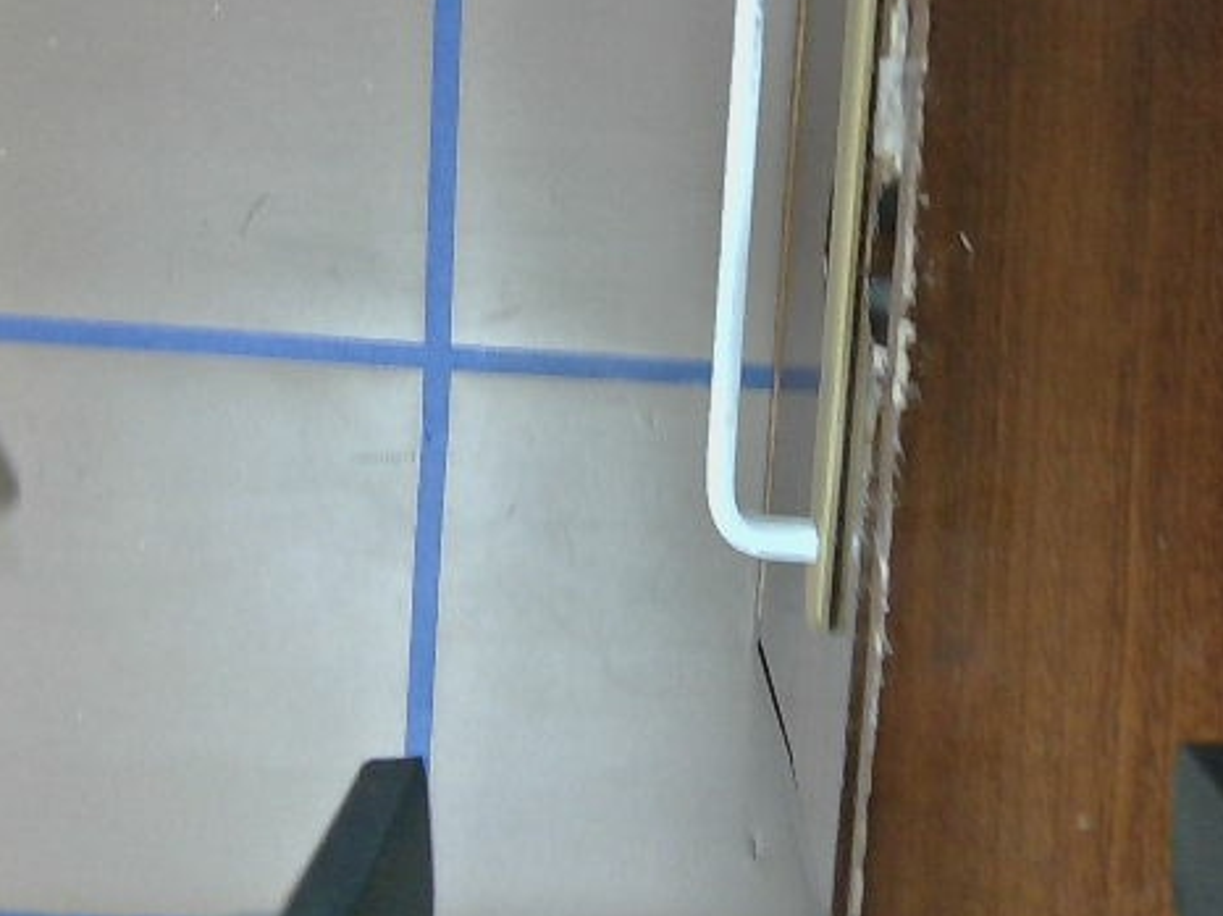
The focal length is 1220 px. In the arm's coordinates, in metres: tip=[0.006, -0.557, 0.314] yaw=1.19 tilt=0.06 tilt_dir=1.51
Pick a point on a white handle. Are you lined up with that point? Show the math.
White handle: pixel (780, 539)
Going straight down, the gripper lands at: (712, 504)
Gap right in the image: about 0.018 m
Gap up in the image: about -0.010 m
Image right, in the arm's axes = (cos(yaw), sin(yaw)) = (cos(1.19), sin(1.19)) = (0.372, 0.928)
Image up, in the arm's axes = (-sin(yaw), cos(yaw)) = (-0.928, 0.372)
Move = gap right * image right + gap up * image up = 0.018 * (0.372, 0.928) + (-0.010) * (-0.928, 0.372) = (0.016, 0.013) m
New position = tip + move = (0.006, -0.557) + (0.016, 0.013) = (0.022, -0.544) m
Distance to move = sqrt(0.016^2 + 0.013^2) = 0.021 m
Lined up (within 0.02 m)? 0.021 >= 0.02, so no
